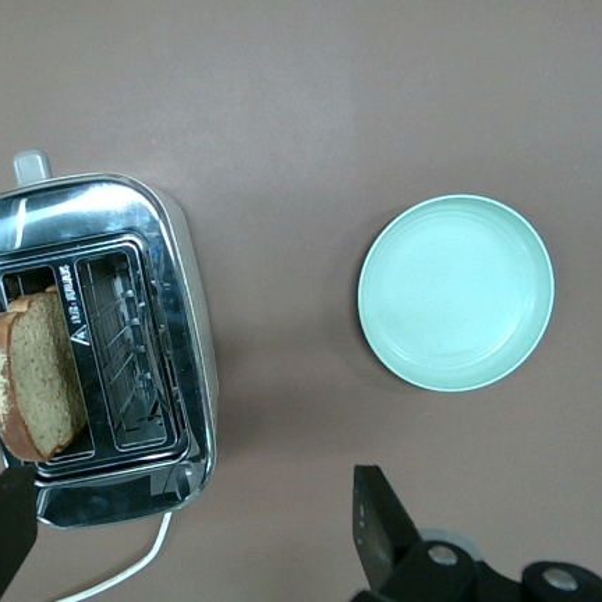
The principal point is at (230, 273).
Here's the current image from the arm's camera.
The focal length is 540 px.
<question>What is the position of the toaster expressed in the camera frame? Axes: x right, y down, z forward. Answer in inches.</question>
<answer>(-3.3, -0.9, 14.3)</answer>
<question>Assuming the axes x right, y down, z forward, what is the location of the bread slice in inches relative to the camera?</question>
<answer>(-5.0, 2.7, 13.7)</answer>
